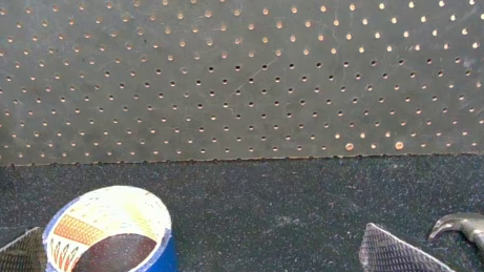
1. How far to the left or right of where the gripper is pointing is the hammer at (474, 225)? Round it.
21 cm right.
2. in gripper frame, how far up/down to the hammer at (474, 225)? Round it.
12 cm down.
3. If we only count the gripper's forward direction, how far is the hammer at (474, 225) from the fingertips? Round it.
About 13 cm.
